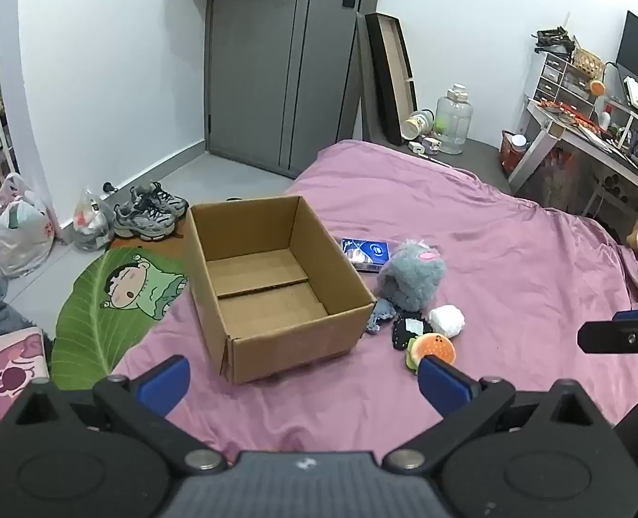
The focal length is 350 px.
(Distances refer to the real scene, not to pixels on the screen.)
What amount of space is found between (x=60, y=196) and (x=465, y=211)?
1317 mm

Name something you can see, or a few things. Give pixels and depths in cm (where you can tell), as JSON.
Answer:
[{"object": "burger plush", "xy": [433, 352]}, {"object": "pink bed sheet", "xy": [495, 244], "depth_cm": 61.5}, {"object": "desk", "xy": [599, 150]}, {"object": "green leaf mat", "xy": [112, 310], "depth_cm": 92.3}, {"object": "grey fluffy plush", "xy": [411, 271], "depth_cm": 43.0}, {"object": "blue packet", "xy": [367, 253], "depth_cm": 52.7}]

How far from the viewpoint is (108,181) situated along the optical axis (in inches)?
48.40

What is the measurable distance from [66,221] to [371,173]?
1.136 meters

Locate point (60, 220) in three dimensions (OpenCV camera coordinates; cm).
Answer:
(-98.1, -16.3, 105.4)

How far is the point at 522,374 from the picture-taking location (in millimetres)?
392

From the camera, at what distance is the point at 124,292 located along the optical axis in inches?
38.72

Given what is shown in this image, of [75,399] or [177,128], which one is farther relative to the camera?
[177,128]

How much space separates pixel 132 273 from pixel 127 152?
58.1 centimetres

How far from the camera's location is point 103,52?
921 millimetres

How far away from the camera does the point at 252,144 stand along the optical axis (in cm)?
165.2

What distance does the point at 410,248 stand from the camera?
46.0 centimetres

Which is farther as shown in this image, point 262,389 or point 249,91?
point 249,91

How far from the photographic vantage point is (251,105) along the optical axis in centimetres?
152.2

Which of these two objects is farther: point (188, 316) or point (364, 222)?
point (364, 222)

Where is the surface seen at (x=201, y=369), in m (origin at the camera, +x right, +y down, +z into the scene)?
(-0.133, 0.125, 0.366)

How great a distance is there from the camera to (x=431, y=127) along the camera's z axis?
3.576ft

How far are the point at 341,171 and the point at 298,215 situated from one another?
29.0 cm
